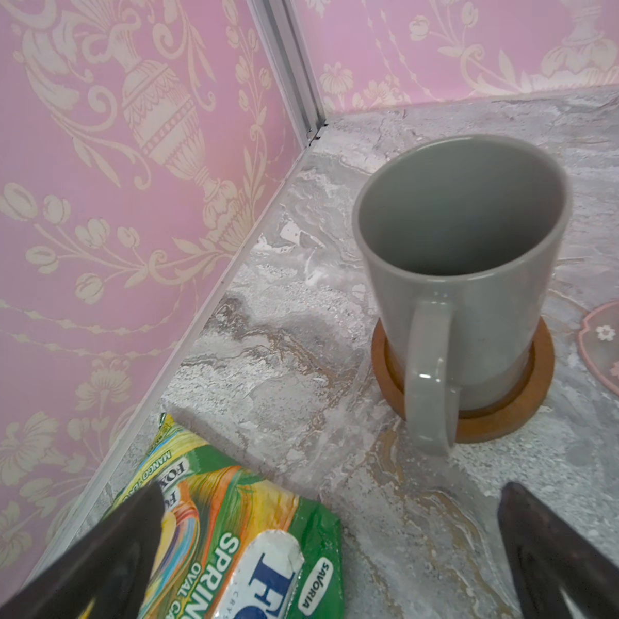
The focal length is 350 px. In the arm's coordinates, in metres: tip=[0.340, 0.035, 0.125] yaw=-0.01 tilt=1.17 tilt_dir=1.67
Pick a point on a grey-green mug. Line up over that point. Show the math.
Grey-green mug: pixel (462, 211)
Spot straight below the gripper: (388, 551)
Gap right in the picture ≈ 0.065 m
Gap up in the picture ≈ 0.125 m
Picture right, in the arm's axes = (cos(yaw), sin(yaw)) = (cos(-0.01), sin(-0.01)) = (1.000, -0.010)
Picture up, in the arm's axes = (-sin(yaw), cos(yaw)) = (0.010, 1.000)
Move = gap right · picture right + gap up · picture up = 0.065 · (1.000, -0.010) + 0.125 · (0.010, 1.000) = (0.066, 0.124) m
Target = tip + move = (0.340, 0.035) + (0.066, 0.124) = (0.406, 0.159) m
Length of the move = √(0.066² + 0.124²) = 0.140 m
Lined up already (within 0.02 m)? 0.140 ≥ 0.02, so no
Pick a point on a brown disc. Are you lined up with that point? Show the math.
Brown disc: pixel (483, 424)
Spot straight below the gripper: (388, 551)
Gap right in the picture ≈ 0.060 m
Gap up in the picture ≈ 0.052 m
Picture right, in the arm's axes = (cos(yaw), sin(yaw)) = (cos(-0.01), sin(-0.01)) = (1.000, -0.010)
Picture up, in the arm's axes = (-sin(yaw), cos(yaw)) = (0.010, 1.000)
Move = gap right · picture right + gap up · picture up = 0.060 · (1.000, -0.010) + 0.052 · (0.010, 1.000) = (0.061, 0.051) m
Target = tip + move = (0.340, 0.035) + (0.061, 0.051) = (0.401, 0.086) m
Length of the move = √(0.061² + 0.051²) = 0.080 m
Lined up (within 0.02 m)? 0.080 ≥ 0.02, so no
